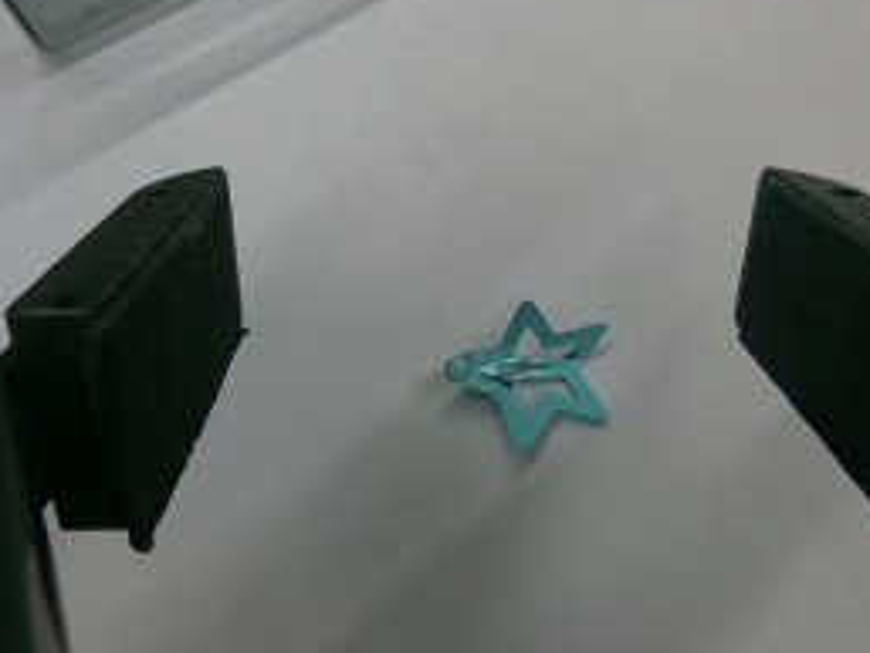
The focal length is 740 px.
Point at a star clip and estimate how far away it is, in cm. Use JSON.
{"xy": [485, 370], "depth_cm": 13.8}
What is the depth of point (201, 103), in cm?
16.8
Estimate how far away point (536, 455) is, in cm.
13.2
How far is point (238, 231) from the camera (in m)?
0.15
